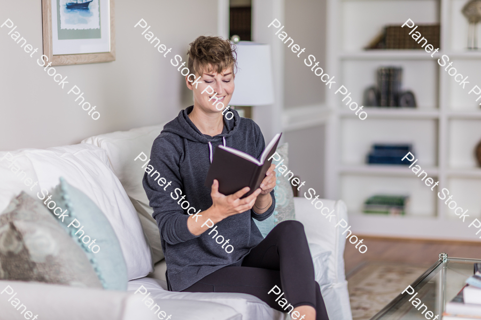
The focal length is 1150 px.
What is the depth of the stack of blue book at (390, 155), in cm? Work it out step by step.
Opposite edges: (368, 154), (414, 154)
Real span ~ 28.5 cm
Apparent span = 414 - 368 = 46 px
Depth = focal length * real span / apparent span = 1150 * 28.5 / 46 = 712.5 cm
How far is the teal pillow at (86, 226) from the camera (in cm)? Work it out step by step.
Opposite edges: (55, 187), (126, 289)
Real span ~ 39.5 cm
Apparent span = sqrt((126 - 55)**2 + (289 - 187)**2) = 124 px
Depth = focal length * real span / apparent span = 1150 * 39.5 / 124 = 366.3 cm
